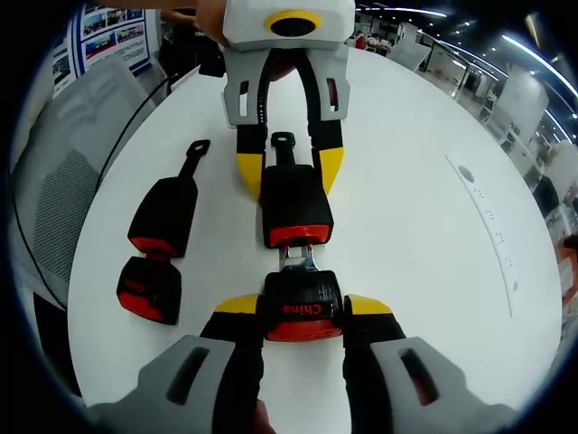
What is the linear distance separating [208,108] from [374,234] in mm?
344

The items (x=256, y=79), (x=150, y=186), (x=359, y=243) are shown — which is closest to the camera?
(x=256, y=79)

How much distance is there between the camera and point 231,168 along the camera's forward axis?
201mm

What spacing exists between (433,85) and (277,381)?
1351 mm

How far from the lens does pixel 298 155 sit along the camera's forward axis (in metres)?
0.22

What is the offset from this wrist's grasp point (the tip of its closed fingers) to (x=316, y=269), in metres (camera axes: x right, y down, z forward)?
(0.011, -0.024, 0.007)

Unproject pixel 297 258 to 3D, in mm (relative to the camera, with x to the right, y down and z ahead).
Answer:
(2, 30, 139)

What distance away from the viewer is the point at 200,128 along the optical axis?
0.25 m

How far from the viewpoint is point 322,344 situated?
0.373ft

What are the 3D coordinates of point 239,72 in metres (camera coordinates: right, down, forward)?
(-0.039, -0.102, 0.104)

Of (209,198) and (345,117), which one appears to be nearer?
(345,117)

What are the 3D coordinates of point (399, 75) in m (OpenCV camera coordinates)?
(0.500, -0.674, 0.629)

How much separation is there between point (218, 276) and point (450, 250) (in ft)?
0.77

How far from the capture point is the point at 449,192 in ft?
0.69

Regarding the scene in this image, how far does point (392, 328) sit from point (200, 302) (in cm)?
13.0

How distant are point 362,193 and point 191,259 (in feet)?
0.58

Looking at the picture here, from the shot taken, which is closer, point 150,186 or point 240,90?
point 240,90

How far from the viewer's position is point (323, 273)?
124mm

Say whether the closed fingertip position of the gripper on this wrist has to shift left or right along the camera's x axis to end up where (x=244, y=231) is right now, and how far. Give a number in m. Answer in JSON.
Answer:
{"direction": "left", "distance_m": 0.047}

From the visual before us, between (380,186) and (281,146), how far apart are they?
122 mm

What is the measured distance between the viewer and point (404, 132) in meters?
0.29

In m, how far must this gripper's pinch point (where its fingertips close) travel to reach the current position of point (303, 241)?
0.05

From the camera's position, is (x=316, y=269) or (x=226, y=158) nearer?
(x=316, y=269)

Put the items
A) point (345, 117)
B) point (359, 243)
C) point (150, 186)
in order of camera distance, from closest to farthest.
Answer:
1. point (345, 117)
2. point (359, 243)
3. point (150, 186)

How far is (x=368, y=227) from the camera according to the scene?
0.17m

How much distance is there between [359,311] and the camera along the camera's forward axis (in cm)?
8.6

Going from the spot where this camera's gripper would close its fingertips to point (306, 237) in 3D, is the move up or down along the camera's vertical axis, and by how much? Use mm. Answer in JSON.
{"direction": "up", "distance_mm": 46}
